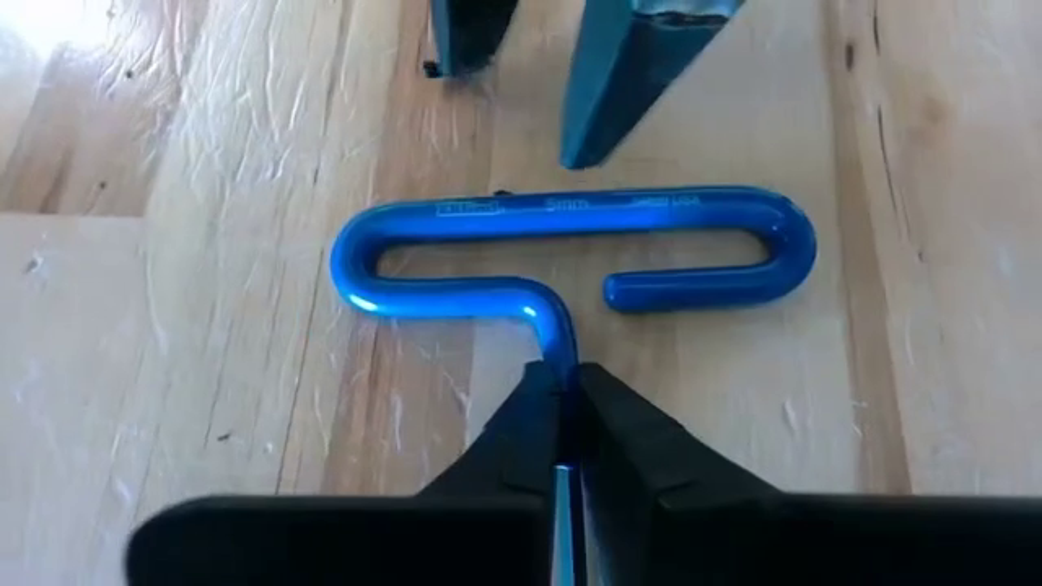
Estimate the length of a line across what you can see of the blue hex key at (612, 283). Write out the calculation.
Physical size ≈ 8.7 cm
Edge pixels: (346, 300), (807, 272)
Size in pixels = √((807 − 346)² + (300 − 272)²) = 462 px
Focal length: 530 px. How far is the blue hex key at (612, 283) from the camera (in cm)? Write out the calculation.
Distance = focal length × physical size / size in pixels = 530 × 8.7 / 462 = 10.0 cm
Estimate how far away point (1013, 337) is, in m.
0.10
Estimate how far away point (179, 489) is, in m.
0.10
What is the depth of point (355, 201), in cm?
11.0
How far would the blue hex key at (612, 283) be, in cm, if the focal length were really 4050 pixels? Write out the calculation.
Distance = focal length × physical size / size in pixels = 4050 × 8.7 / 462 = 76.3 cm
